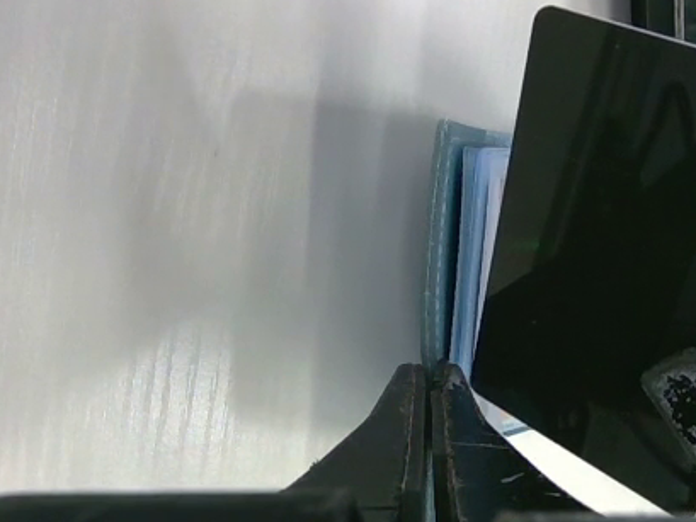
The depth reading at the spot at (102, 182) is 6 in.
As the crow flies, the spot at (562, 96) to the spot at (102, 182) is 4 in.
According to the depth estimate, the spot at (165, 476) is 7 in from the camera.
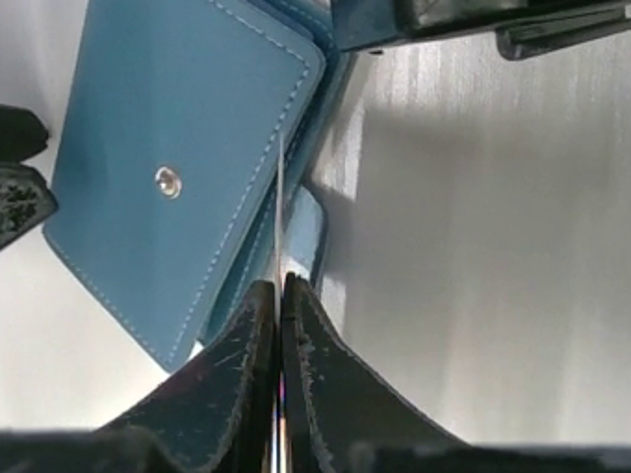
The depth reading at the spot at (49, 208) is 8 in.
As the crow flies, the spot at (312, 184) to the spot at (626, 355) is 3 in.
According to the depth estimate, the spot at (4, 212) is 7 in from the camera.
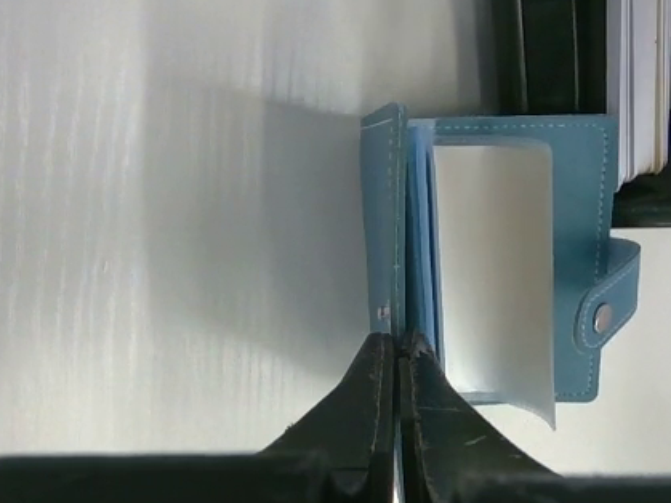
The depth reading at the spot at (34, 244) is 7 in.
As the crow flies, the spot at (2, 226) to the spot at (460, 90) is 6 in.
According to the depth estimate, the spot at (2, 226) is 7 in from the camera.
